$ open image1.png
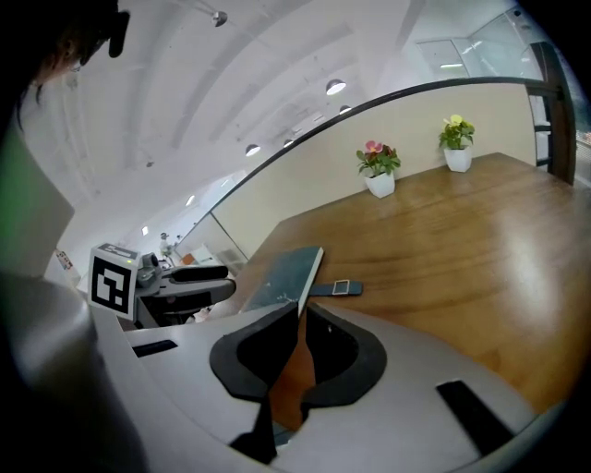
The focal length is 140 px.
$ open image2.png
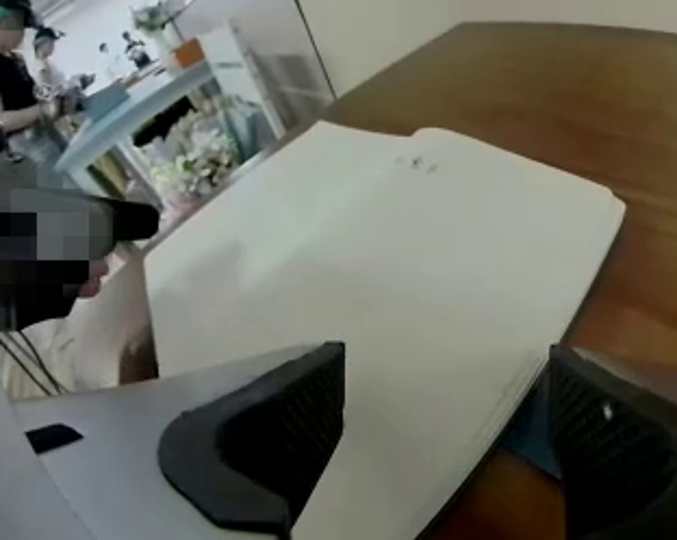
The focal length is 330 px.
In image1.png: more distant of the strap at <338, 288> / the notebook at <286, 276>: the notebook
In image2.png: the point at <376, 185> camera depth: 0.198 m
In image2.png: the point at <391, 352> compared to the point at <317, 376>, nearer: the point at <317, 376>
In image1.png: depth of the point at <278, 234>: 0.554 m
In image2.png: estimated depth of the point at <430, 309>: 0.133 m
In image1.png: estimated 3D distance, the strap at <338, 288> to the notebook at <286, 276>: 0.117 m
